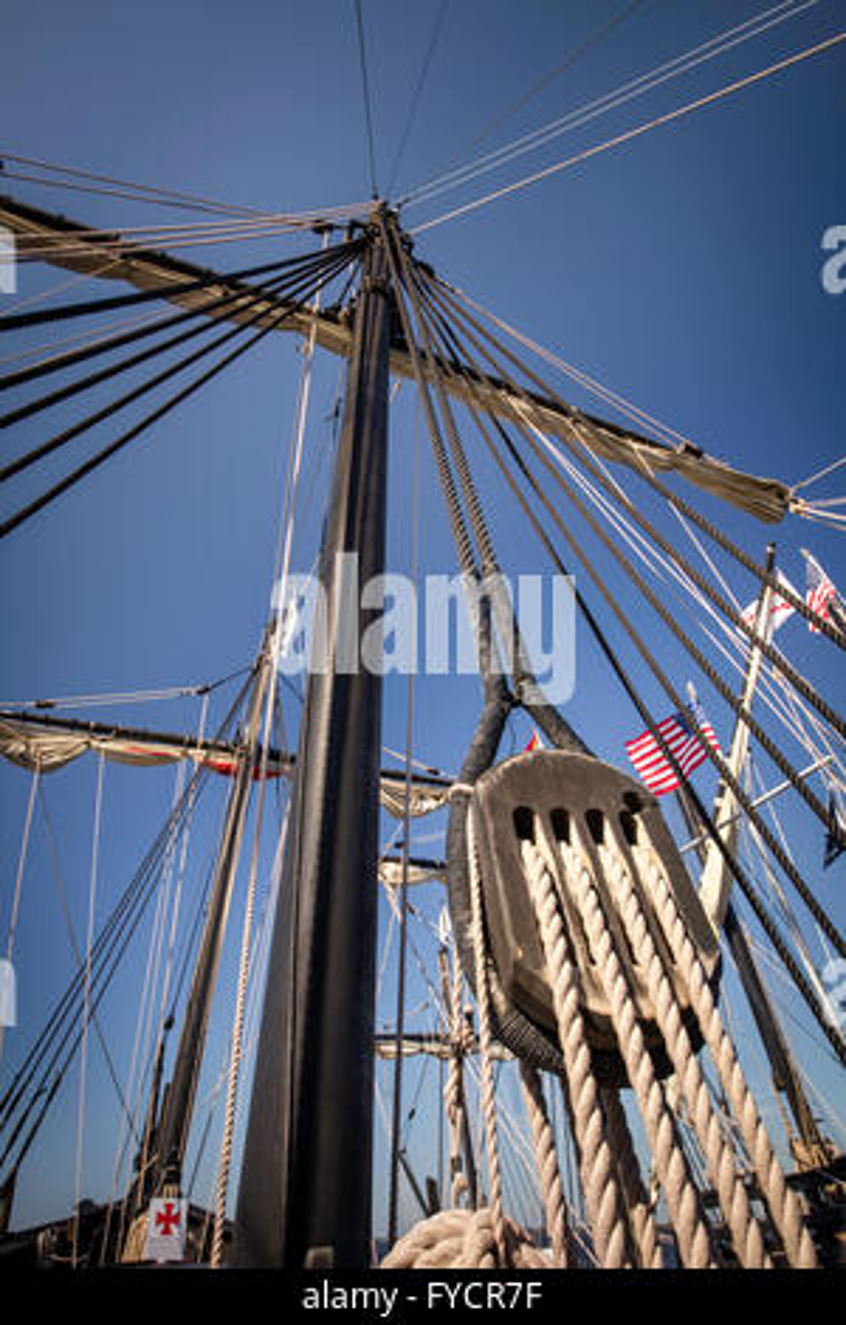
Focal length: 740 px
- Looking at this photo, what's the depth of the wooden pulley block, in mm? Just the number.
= 832
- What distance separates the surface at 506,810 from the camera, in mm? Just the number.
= 842
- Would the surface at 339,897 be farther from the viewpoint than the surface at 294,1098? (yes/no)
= Yes.
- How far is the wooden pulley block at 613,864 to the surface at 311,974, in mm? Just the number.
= 360
